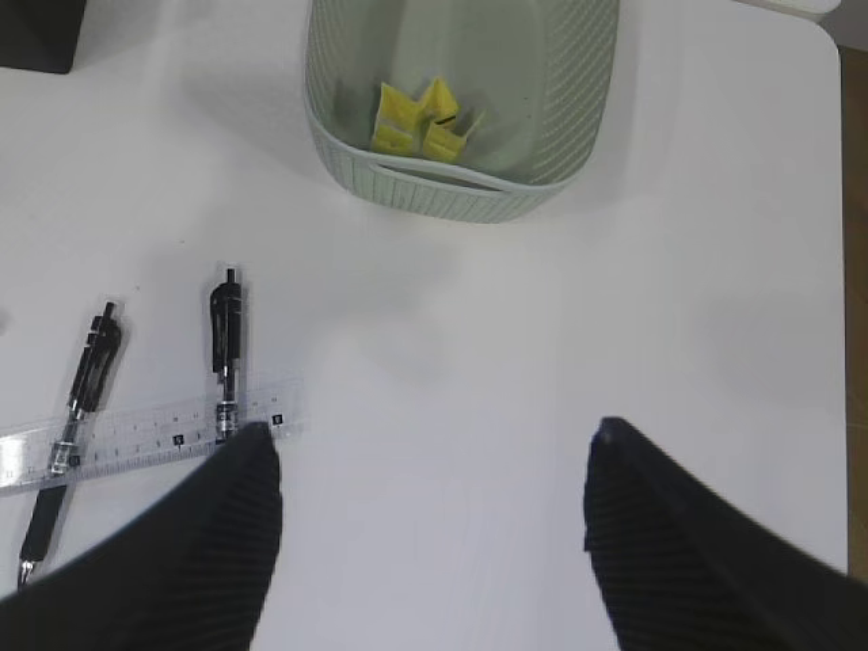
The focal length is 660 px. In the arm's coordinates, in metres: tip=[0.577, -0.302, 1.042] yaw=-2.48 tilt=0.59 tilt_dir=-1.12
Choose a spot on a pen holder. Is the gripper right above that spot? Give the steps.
Pen holder: at (37, 27)
Going straight down, the gripper lands at: (358, 412)
Gap right in the image ≈ -0.170 m
Gap up in the image ≈ 0.203 m
Image right, in the arm's axes = (cos(yaw), sin(yaw)) = (cos(-2.48), sin(-2.48)) = (-0.789, -0.614)
Image up, in the arm's axes = (-sin(yaw), cos(yaw)) = (0.614, -0.789)
Move = gap right × image right + gap up × image up = -0.170 × (-0.789, -0.614) + 0.203 × (0.614, -0.789) = (0.259, -0.056) m
Target = tip + move = (0.577, -0.302) + (0.259, -0.056) = (0.836, -0.358) m
Distance to move = √(0.259² + (-0.056)²) = 0.265 m
Lined up (within 0.02 m)? 0.265 ≥ 0.02, so no
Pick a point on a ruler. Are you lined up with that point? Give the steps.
Ruler: at (115, 444)
Going straight down, the gripper lands at: (358, 412)
Gap right in the image ≈ -0.122 m
Gap up in the image ≈ -0.013 m
Image right, in the arm's axes = (cos(yaw), sin(yaw)) = (cos(-2.48), sin(-2.48)) = (-0.789, -0.614)
Image up, in the arm's axes = (-sin(yaw), cos(yaw)) = (0.614, -0.789)
Move = gap right × image right + gap up × image up = -0.122 × (-0.789, -0.614) + (-0.013) × (0.614, -0.789) = (0.088, 0.085) m
Target = tip + move = (0.577, -0.302) + (0.088, 0.085) = (0.665, -0.217) m
Distance to move = √(0.088² + 0.085²) = 0.122 m
Lined up (within 0.02 m)? 0.122 ≥ 0.02, so no
